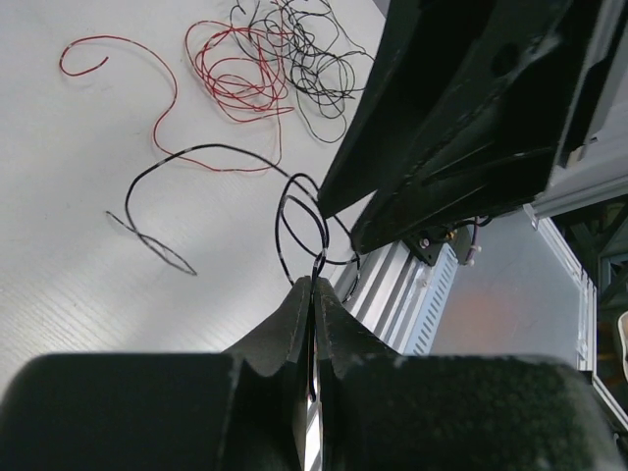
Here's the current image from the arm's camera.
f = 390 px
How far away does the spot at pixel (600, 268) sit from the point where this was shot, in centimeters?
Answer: 255.0
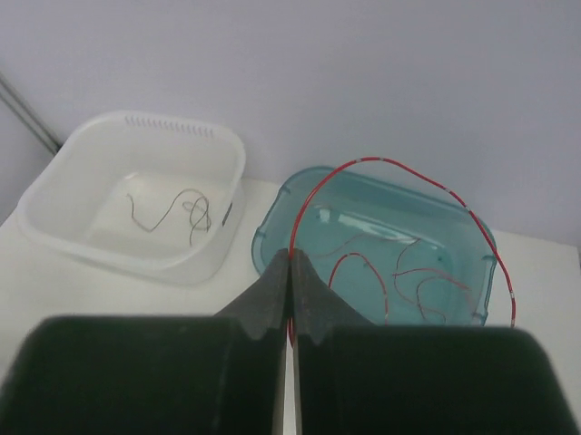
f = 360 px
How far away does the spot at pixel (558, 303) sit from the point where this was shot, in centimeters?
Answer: 58.8
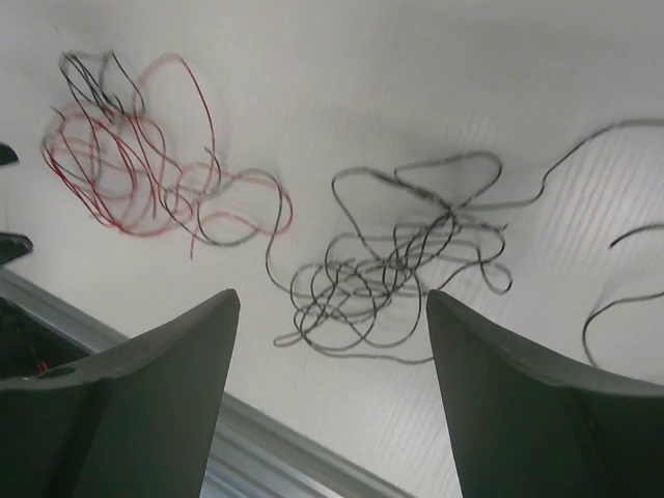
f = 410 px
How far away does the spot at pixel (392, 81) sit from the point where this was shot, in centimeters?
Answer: 25.0
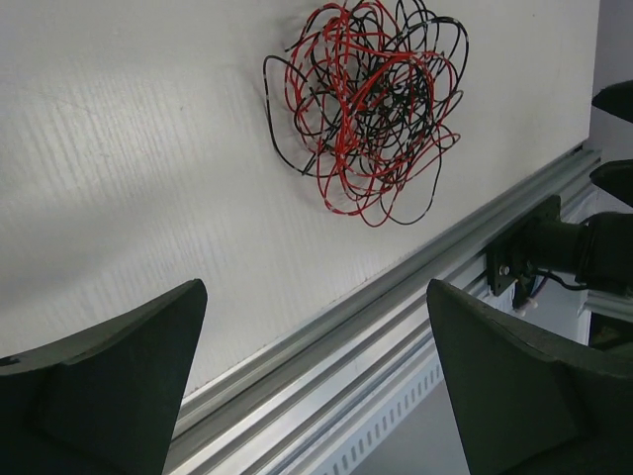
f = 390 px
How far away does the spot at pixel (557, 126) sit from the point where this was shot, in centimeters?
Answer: 52.0
